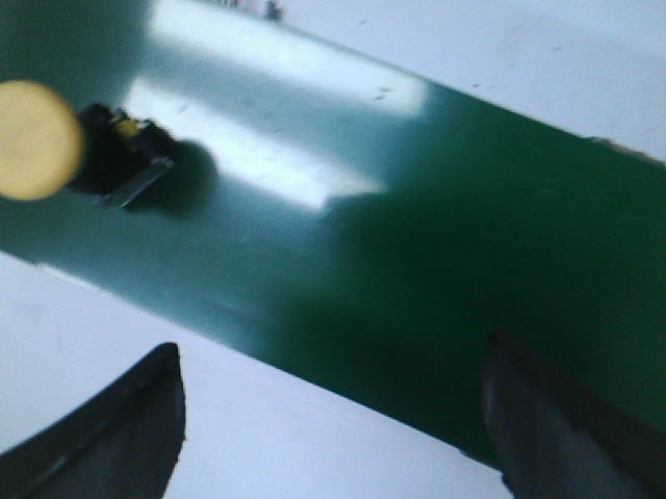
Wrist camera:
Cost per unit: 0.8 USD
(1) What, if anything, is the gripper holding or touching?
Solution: The gripper does not appear to be holding anything.
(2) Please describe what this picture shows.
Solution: The picture shows a glossy dark green strip running diagonally across a pale surface, with a rounded yellow-orange object and a small black item at the left and two dark gripper fingers at the lower edge.
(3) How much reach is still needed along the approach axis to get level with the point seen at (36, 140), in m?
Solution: Approx. 0.062 metres
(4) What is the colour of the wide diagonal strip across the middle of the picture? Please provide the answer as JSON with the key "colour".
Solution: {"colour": "green"}
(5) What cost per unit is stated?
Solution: 0.8 USD per unit
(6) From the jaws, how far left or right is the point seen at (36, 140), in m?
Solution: Left: 0.092 metres
